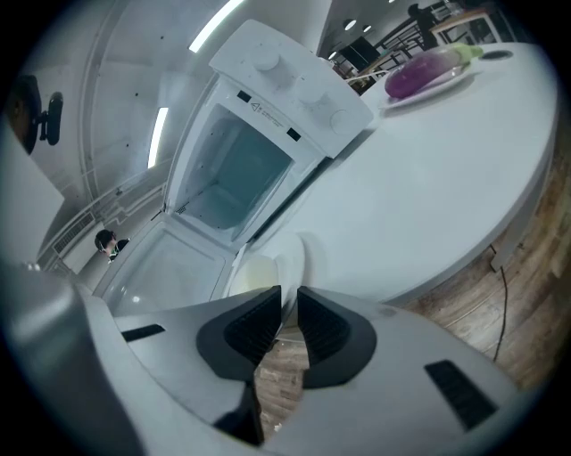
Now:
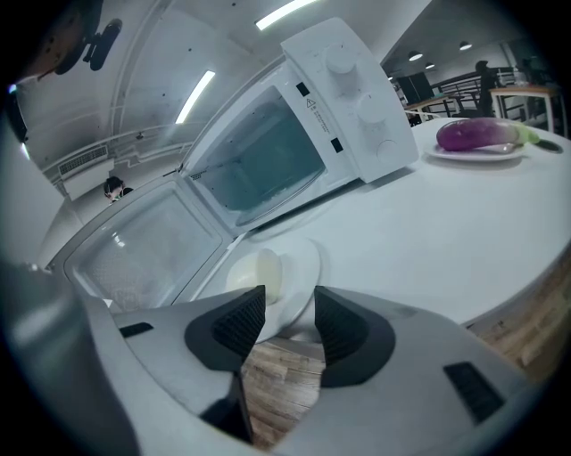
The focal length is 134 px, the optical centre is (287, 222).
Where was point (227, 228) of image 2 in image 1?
[225, 247]
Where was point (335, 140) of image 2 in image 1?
[291, 130]
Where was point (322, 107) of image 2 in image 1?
[267, 105]
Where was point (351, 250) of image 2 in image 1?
[335, 225]
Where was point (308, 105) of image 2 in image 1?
[254, 109]
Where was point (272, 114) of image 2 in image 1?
[230, 128]
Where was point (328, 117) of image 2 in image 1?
[276, 112]
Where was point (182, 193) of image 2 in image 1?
[173, 229]
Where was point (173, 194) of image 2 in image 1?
[166, 233]
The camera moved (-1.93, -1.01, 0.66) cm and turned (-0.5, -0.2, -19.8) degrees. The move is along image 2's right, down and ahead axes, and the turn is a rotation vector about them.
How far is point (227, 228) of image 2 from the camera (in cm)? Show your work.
Same point in image 1: (225, 247)
Lens distortion: small
Without the rotation = (225, 247) rotated by (0.5, 0.2, 19.8) degrees = (221, 223)
Parallax in x = 221 - 227 = -6 px, too small to triangulate
Estimated depth ≈ 33.9 cm
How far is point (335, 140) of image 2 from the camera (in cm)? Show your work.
Same point in image 1: (291, 130)
Lens distortion: too large to triangulate
Estimated depth ≈ 18.6 cm
